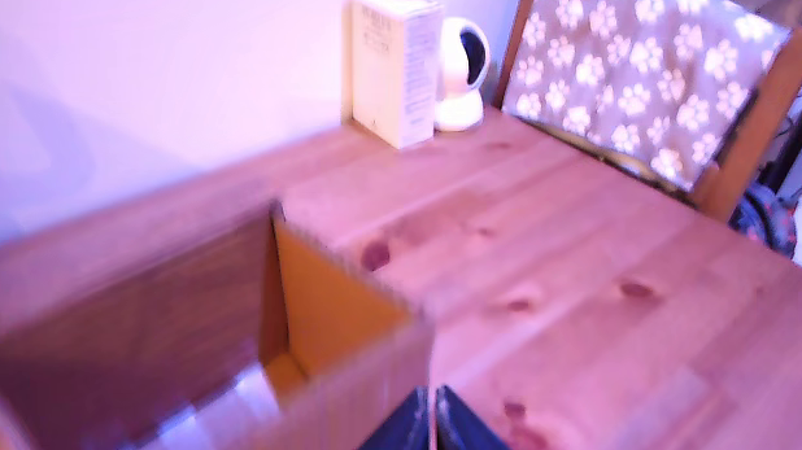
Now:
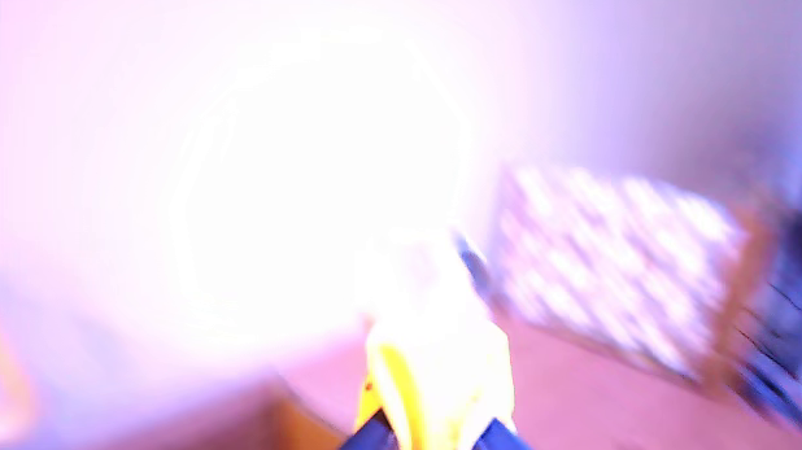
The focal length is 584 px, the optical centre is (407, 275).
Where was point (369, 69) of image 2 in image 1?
out of view
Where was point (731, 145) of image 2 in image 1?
out of view
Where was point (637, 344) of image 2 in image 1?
[633, 147]
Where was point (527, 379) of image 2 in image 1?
[515, 180]
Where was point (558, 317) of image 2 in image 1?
[554, 111]
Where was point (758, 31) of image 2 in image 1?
out of view
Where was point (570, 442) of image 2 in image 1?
[554, 249]
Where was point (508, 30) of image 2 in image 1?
out of view
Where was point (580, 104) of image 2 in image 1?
out of view
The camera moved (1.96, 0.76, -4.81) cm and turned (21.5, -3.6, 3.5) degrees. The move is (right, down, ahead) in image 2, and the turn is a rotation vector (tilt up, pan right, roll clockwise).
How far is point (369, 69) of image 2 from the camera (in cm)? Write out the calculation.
Same point in image 1: out of view, so can't triangulate
Estimated depth ≈ 64.2 cm
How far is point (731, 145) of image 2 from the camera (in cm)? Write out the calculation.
Same point in image 1: out of view, so can't triangulate
Estimated depth ≈ 128.6 cm
